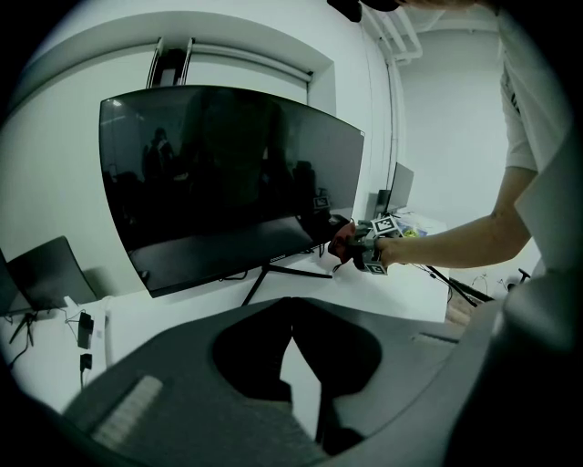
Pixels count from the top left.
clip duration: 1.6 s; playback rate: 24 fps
The point @ 340,239 from the spot at pixel 227,142, distance? Tell me briefly.
Best guess: 15.9 in.
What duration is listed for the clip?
The clip's listed duration is 1.6 s.
Of the point @ 340,239 and the spot at pixel 416,212, which lies nearer to the camera? Tell me briefly.
The closer one is the point @ 340,239.
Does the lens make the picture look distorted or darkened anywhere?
Yes, fisheye curving and dark corners.
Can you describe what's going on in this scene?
A white-walled room holds a white desk with a large dark screen on a stand, and other screens are partly visible to the sides. On the right, a person in a white short-sleeved top reaches toward the desk, with a hand at a device bearing black-and-white square markers. Dark gripper parts fill the bottom of the wide-angle view.
Can you tell how far the spot at pixel 170,285 is from the camera? Tell me briefly.
8.5 in.
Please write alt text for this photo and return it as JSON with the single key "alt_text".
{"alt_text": "Fisheye view of a large dark screen on a white desk, with a person's arm reaching in from the right toward a device with square markers."}
